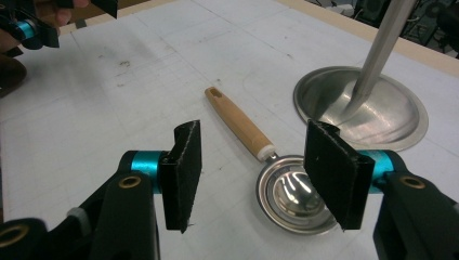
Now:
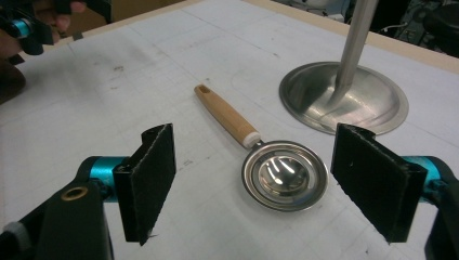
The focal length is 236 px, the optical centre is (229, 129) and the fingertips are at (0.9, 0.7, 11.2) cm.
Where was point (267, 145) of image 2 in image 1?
[283, 159]
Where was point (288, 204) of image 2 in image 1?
[303, 225]
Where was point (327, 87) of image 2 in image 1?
[341, 94]
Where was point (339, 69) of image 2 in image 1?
[359, 78]
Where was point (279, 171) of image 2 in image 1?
[295, 189]
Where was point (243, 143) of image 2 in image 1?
[257, 156]
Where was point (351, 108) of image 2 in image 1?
[367, 120]
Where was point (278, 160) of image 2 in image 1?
[294, 177]
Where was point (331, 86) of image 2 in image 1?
[346, 94]
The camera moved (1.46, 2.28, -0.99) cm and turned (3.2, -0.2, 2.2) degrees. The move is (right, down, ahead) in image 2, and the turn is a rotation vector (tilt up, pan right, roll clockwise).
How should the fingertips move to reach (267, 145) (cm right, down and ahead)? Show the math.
In image 1: (283, 159)
Lens distortion: small
With the camera's turn undone = (283, 159) rotated by (-3.2, 0.2, -2.2) degrees = (286, 170)
Shift in y = 170 - 145 = 25 px
Pixels from centre = 170 - 129 = 41 px
Depth = (focal length * move down - pixels from centre * move ahead) / shift = (236 * 2.28 - 41 * (-0.99)) / 25 = (538.08 - (-40.59)) / 25 = 578.67 / 25 = 23.1 cm
Right of the camera = (x - centre x) * depth / focal length = (267 - 229) * 23.1 / 236 = 3.7 cm
Down from the camera = (y - centre y) * depth / focal length = (145 - 129) * 23.1 / 236 = 1.6 cm
Offset = (right, down, depth) - fingertips = (3.7, 1.6, 23.1) - (0.9, 0.7, 11.2) = (2.8, 0.9, 11.9) cm
Between the fingers? no
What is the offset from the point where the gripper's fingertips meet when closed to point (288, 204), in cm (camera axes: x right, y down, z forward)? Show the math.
In image 1: (303, 225)
Lens distortion: small
With the camera's turn undone = (303, 225) rotated by (-3.2, 0.2, -2.2) degrees = (310, 238)
Shift in y = 238 - 204 = 34 px
Pixels from centre = 238 - 129 = 109 px
Depth = (focal length * move down - pixels from centre * move ahead) / shift = (236 * 2.28 - 109 * (-0.99)) / 34 = (538.08 - (-107.91)) / 34 = 645.99 / 34 = 19.0 cm
Right of the camera = (x - centre x) * depth / focal length = (288 - 229) * 19.0 / 236 = 4.8 cm
Down from the camera = (y - centre y) * depth / focal length = (204 - 129) * 19.0 / 236 = 6.0 cm
Offset = (right, down, depth) - fingertips = (4.8, 6.0, 19.0) - (0.9, 0.7, 11.2) = (3.9, 5.3, 7.8) cm
Between the fingers? no
